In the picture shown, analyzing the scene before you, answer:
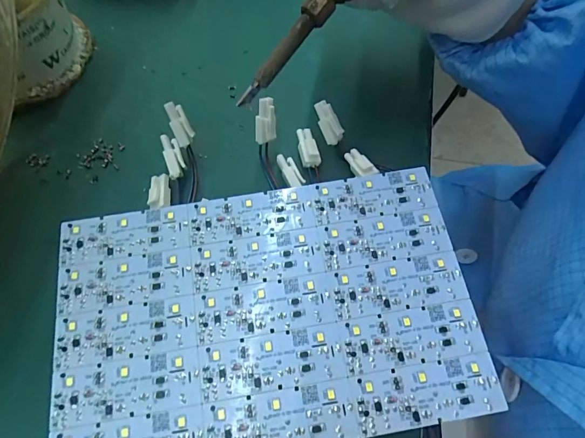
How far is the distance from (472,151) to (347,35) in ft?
3.38

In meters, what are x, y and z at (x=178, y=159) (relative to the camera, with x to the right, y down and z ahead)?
(-0.066, -0.034, 0.222)

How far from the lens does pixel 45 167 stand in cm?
23.4

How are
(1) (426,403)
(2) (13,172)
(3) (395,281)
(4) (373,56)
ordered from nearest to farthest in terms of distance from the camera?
(1) (426,403) < (3) (395,281) < (2) (13,172) < (4) (373,56)

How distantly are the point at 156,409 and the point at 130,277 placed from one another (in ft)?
0.20

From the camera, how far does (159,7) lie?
1.019 ft

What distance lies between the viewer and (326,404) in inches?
6.44

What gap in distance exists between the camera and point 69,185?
23.0 cm

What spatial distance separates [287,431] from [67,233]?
14.3 cm

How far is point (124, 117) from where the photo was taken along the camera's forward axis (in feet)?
0.83

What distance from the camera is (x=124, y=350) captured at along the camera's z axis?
173mm

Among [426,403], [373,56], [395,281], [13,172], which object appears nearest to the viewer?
[426,403]

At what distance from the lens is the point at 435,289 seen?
18.1 cm

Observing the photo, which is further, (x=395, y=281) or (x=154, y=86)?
(x=154, y=86)

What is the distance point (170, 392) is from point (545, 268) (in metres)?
0.20

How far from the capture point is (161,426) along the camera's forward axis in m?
0.16

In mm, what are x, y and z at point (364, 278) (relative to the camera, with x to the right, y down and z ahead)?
(35, 28, 184)

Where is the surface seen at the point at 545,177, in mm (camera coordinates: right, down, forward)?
(161, -27, 243)

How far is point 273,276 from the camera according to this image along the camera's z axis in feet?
0.61

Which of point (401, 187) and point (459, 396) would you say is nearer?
point (459, 396)

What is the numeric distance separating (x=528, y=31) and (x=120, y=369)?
0.27m

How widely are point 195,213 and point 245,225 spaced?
2.7 centimetres

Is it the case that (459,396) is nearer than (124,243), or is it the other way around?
(459,396)
